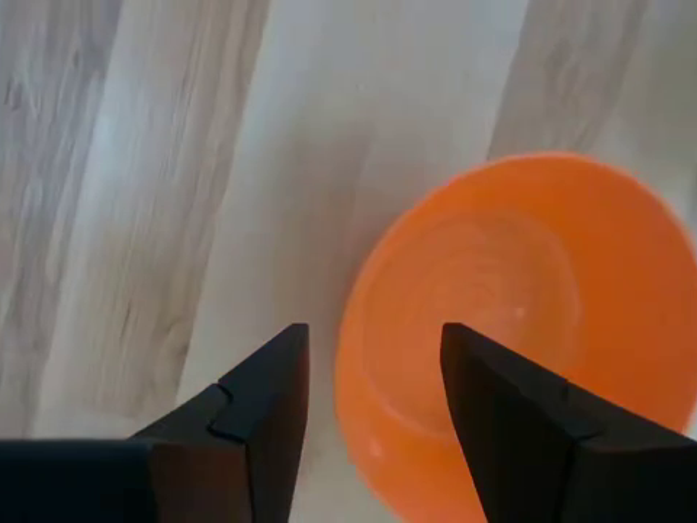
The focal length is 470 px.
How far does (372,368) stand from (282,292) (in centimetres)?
4.3

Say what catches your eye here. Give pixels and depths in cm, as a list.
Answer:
- orange bowl [551, 320]: 17.7 cm

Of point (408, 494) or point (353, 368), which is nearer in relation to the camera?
point (408, 494)

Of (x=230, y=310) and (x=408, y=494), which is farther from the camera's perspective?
(x=230, y=310)

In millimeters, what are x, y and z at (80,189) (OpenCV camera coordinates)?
(-85, -23, 146)

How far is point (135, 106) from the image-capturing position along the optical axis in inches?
5.76

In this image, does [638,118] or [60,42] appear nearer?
[60,42]

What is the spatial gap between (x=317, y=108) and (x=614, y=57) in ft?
0.374

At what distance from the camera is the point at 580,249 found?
166 millimetres

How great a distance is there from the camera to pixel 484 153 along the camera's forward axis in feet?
0.563

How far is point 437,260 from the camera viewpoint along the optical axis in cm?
17.0

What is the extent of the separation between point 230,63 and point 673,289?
6.19 inches

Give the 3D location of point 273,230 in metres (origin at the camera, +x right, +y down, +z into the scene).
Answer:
(-0.026, -0.011, 0.160)

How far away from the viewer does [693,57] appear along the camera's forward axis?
0.183m

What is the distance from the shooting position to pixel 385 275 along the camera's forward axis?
0.549ft

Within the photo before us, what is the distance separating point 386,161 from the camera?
16.5 centimetres

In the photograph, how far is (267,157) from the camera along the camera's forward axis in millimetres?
156

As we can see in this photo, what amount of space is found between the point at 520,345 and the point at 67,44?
18.4 centimetres
